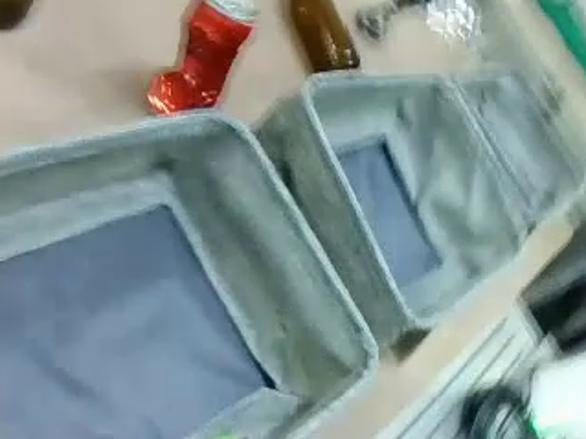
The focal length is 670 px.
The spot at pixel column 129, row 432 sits 40.0 cm from the camera.
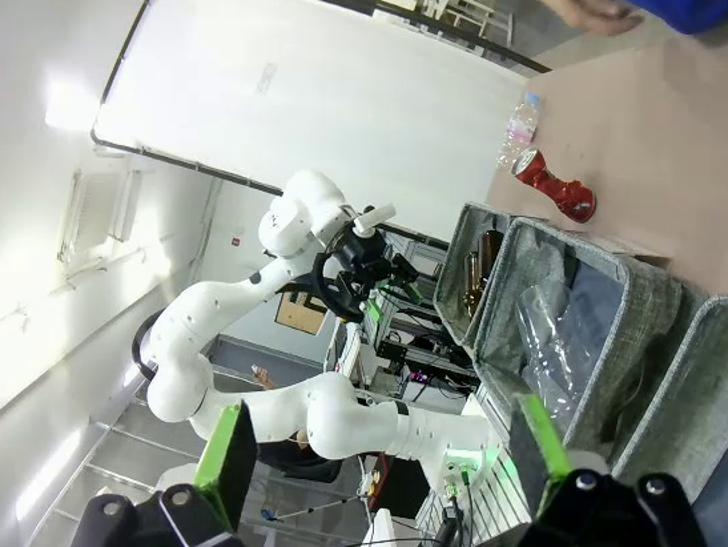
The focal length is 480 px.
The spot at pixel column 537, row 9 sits 333.9 cm from the camera.
